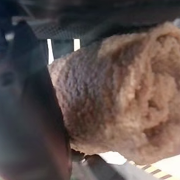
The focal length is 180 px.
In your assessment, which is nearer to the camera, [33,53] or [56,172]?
[33,53]

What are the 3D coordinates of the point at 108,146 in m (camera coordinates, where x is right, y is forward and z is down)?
(0.008, 0.081, 0.025)

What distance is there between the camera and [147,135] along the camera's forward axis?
0.250ft

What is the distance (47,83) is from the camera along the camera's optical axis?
0.064m

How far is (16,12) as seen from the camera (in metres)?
0.053

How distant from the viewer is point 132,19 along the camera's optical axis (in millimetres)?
62

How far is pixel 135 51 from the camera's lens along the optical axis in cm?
6.9

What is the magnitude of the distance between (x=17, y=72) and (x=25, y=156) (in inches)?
1.29

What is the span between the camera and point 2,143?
2.31 inches

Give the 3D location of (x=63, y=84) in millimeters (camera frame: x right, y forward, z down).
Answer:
(-13, 88, -3)

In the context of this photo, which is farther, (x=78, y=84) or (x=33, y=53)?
(x=78, y=84)

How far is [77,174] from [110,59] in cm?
14.3

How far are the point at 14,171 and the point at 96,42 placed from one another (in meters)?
0.061

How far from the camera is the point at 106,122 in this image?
0.246 ft

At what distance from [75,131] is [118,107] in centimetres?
2.5

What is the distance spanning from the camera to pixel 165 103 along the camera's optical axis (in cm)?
7.6

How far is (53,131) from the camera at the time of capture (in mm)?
70

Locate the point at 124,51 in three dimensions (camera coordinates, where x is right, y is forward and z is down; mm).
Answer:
(13, 71, -14)

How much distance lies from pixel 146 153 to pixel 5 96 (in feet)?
0.191

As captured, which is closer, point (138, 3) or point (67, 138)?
point (138, 3)

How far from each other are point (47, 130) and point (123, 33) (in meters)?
0.047
